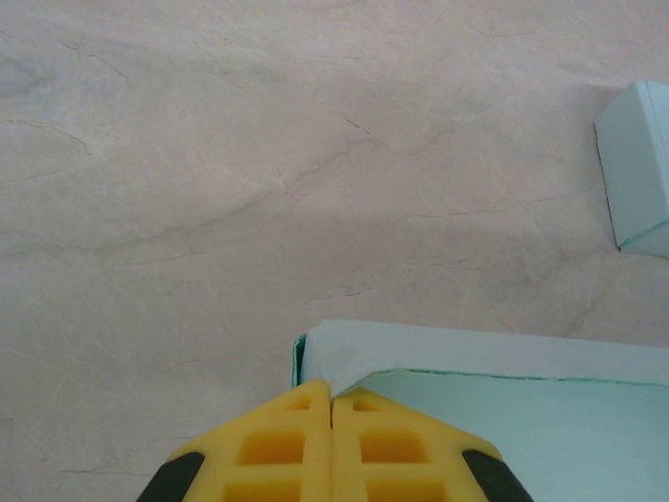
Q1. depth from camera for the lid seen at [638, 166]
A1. 25.5 centimetres from the camera.

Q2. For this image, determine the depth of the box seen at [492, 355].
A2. Maybe 11.1 centimetres.

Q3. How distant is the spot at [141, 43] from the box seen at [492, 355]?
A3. 28.7 centimetres or so.

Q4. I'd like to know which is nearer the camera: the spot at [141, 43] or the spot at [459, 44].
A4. Closer: the spot at [141, 43]

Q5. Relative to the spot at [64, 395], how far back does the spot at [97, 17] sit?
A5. It's 8.5 centimetres deeper.

